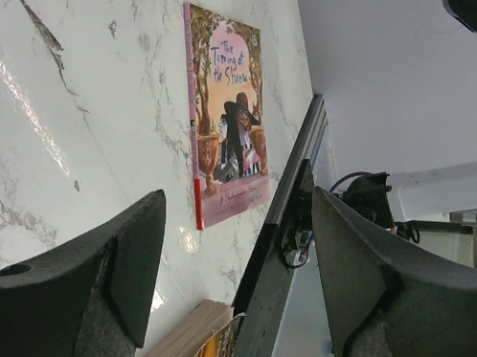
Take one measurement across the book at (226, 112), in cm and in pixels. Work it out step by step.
Physical size ≈ 19.7 cm
Opposite edges: (221, 16), (233, 216)
Size in pixels = √((233 − 221)² + (216 − 16)²) = 200 px
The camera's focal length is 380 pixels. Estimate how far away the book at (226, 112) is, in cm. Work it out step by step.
Distance from the camera = focal length × physical size / size in pixels = 380 × 19.7 / 200 = 37.4 cm
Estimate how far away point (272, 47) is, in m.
0.525
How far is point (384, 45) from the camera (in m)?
0.705
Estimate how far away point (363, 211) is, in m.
0.533
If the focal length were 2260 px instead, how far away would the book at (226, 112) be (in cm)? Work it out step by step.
Distance from the camera = focal length × physical size / size in pixels = 2260 × 19.7 / 200 = 222.6 cm
